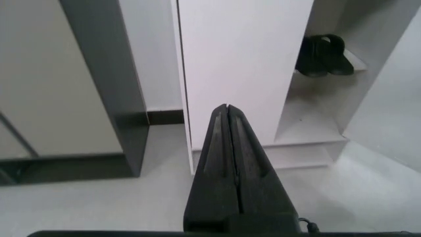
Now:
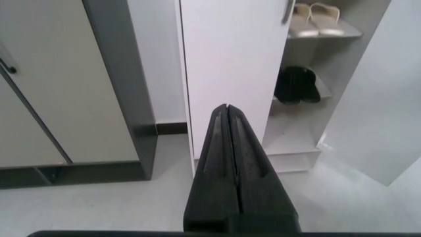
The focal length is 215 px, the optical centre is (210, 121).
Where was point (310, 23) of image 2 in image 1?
out of view
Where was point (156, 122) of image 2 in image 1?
[147, 109]
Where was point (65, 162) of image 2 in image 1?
[28, 156]
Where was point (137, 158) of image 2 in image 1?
[121, 150]
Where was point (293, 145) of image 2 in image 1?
[313, 133]
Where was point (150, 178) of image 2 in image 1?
[139, 175]
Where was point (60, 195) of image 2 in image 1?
[26, 197]
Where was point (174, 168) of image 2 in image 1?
[168, 163]
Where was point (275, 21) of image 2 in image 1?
out of view
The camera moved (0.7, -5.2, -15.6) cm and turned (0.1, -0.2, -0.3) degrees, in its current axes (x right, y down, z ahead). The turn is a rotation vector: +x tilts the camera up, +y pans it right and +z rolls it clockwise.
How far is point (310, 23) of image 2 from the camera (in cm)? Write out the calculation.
In image 1: out of view, so can't triangulate
Depth ≈ 59.4 cm
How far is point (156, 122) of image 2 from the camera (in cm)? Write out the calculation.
In image 1: (147, 109)
Lens distortion: small
With the camera's turn undone = (147, 109) rotated by (-0.1, 0.2, 0.3) degrees = (148, 109)
Shift in y = 109 − 122 = -13 px
Pixels from centre = 109 − 121 = -12 px
Depth = (focal length × move down − pixels from centre × move ahead) ÷ shift = (215 × (-5.2) − (-12) × (-15.6)) ÷ (-13) = (-1118 − 187.2) ÷ (-13) = -1305.2 ÷ (-13) = 100.4 cm
